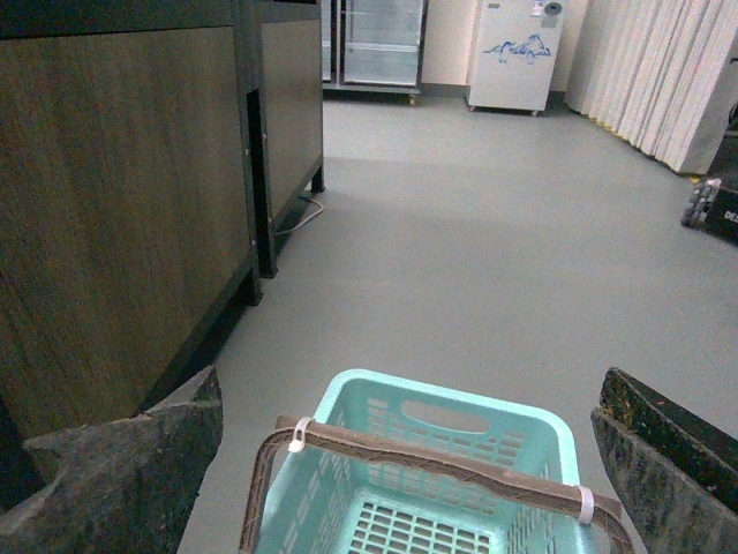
**Question:** does the spot at pixel <167, 248> sit closer to the lens than the dark wooden cabinet at pixel <128, 196> does
Answer yes or no.
**Answer:** no

**Question:** Is the spot at pixel <67, 59> nearer to the point the photo was taken from than the spot at pixel <151, 257>? Answer yes or no.
**Answer:** yes

**Question:** Which has more distance from the camera: the spot at pixel <257, 480> or the spot at pixel <143, 217>?
**Answer:** the spot at pixel <143, 217>

